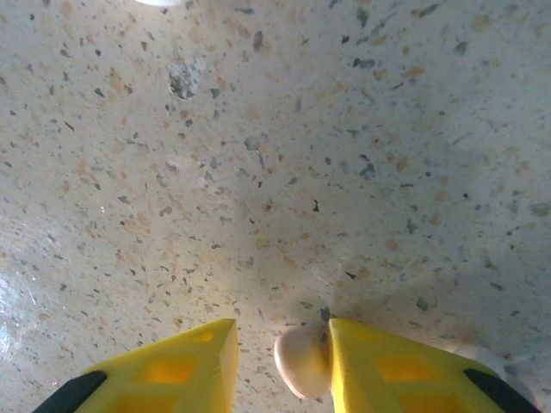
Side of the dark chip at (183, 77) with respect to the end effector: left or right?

Left.

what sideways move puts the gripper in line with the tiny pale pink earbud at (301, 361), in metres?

0.006 m right.

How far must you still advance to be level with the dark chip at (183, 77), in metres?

Around 0.015 m.

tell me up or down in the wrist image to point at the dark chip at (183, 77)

Up.

